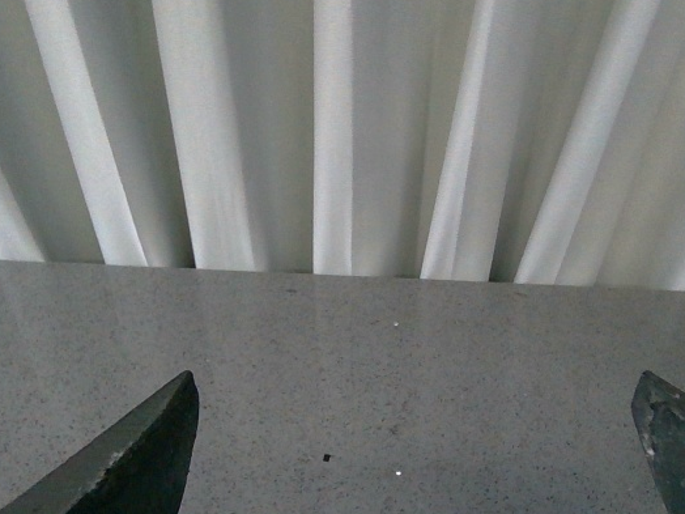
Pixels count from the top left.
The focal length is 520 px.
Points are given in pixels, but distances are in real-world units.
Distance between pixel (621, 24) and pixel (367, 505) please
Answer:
Around 46.7 cm
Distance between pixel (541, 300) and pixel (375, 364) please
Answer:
Around 23.7 cm
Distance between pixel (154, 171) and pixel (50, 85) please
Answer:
Around 13.8 cm
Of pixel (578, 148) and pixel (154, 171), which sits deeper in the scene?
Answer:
Pixel (154, 171)
